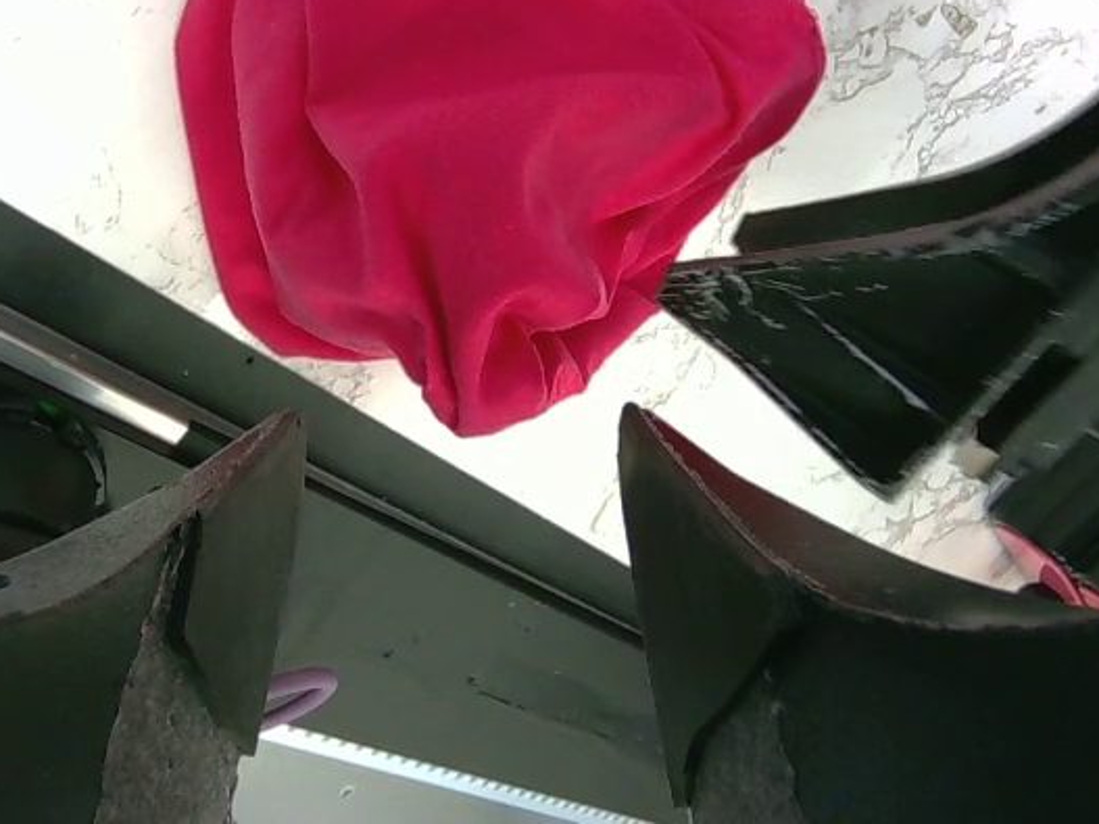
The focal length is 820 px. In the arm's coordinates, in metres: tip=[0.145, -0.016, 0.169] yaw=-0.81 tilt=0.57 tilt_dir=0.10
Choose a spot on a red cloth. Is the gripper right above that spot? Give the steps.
Red cloth: pixel (484, 53)
Spot straight below the gripper: (369, 304)
Gap right in the image ≈ 0.049 m
Gap up in the image ≈ 0.051 m
Image right, in the arm's axes = (cos(yaw), sin(yaw)) = (cos(-0.81), sin(-0.81)) = (0.689, -0.724)
Image up, in the arm's axes = (-sin(yaw), cos(yaw)) = (0.724, 0.689)
Move = gap right × image right + gap up × image up = 0.049 × (0.689, -0.724) + 0.051 × (0.724, 0.689) = (0.071, 0.000) m
Target = tip + move = (0.145, -0.016) + (0.071, 0.000) = (0.216, -0.016) m
Length of the move = √(0.071² + 0.000²) = 0.071 m
Lined up (within 0.02 m)? 0.071 ≥ 0.02, so no
